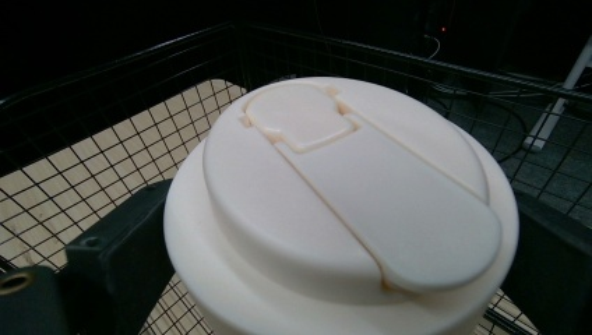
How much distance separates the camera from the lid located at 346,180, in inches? 2.4 inches
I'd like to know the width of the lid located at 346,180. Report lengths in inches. 2.3 inches
